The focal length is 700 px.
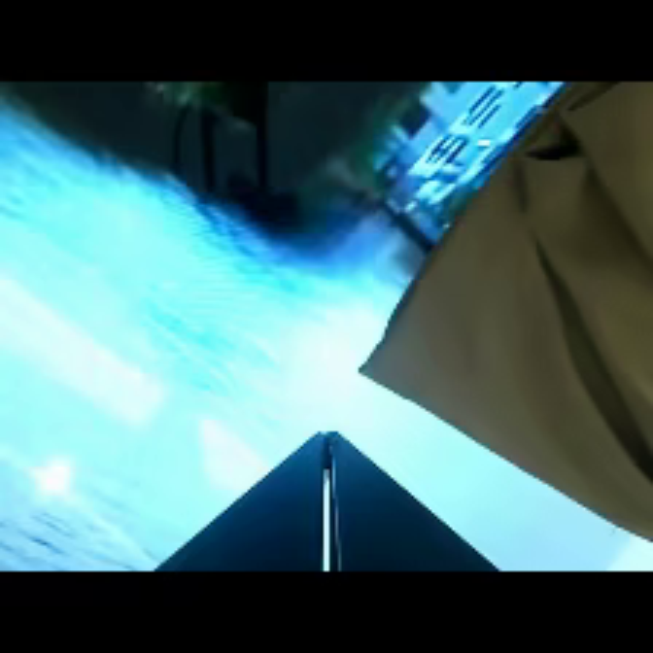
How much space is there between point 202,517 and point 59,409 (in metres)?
0.073

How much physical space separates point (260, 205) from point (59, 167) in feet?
0.229

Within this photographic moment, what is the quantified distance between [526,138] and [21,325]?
7.61 inches

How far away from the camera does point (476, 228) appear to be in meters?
0.256

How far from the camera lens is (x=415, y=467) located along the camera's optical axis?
0.289 m

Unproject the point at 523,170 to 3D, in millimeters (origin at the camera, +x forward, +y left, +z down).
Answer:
(251, -78, -60)

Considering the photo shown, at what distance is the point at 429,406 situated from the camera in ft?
0.910

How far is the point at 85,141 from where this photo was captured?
9.30 inches

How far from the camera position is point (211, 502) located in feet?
0.941

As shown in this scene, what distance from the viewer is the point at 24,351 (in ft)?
0.852

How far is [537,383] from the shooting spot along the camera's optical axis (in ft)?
0.917

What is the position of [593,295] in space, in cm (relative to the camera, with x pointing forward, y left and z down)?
(26.7, -11.0, -1.6)

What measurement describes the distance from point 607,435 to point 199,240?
0.600 ft

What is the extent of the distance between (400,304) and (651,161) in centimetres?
10.1

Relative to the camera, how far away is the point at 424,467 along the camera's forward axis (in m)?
0.289

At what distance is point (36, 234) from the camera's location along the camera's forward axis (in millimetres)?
247

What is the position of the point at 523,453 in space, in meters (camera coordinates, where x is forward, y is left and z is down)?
(0.290, -0.091, 0.048)

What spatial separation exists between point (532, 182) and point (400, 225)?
4.9cm
